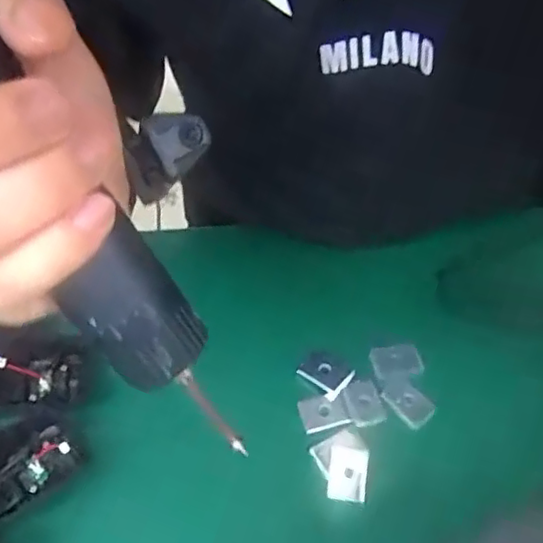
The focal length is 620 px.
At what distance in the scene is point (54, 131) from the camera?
166mm

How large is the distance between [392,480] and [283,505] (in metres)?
0.065

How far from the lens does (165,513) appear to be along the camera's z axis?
13.79 inches

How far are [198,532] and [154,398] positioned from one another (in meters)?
0.081

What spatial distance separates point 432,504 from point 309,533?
71 mm

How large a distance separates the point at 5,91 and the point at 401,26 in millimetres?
180

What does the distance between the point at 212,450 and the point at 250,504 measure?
0.038m

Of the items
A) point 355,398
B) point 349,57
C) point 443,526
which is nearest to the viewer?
point 349,57

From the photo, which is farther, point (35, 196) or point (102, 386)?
point (102, 386)

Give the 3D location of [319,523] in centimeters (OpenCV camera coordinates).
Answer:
(2.7, 14.3, 34.9)

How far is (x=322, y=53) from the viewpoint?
285mm

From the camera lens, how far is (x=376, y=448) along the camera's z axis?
358 millimetres

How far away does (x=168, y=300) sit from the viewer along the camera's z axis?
20.7 cm

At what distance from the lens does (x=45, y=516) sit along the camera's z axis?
1.063ft

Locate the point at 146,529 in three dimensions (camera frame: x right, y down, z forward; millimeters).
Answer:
(-70, 145, 344)

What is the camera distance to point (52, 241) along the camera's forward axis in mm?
171

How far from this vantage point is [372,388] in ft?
1.201

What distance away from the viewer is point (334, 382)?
0.365m

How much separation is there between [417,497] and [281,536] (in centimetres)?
8.0

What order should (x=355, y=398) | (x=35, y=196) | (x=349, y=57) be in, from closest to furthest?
(x=35, y=196), (x=349, y=57), (x=355, y=398)

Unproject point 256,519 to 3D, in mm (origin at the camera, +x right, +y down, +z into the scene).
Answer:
(-9, 144, 355)

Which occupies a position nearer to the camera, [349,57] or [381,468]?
[349,57]
